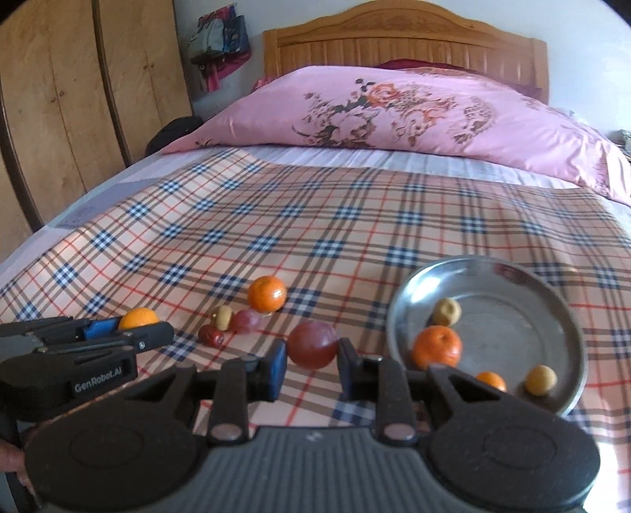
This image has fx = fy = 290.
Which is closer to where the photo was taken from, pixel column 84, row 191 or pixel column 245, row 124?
Pixel column 245, row 124.
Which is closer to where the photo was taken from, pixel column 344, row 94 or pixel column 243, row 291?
Pixel column 243, row 291.
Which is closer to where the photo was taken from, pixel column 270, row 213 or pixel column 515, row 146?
Pixel column 270, row 213.
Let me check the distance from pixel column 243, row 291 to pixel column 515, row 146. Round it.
Approximately 0.80m.
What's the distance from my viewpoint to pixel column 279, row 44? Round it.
Approximately 1.61m.
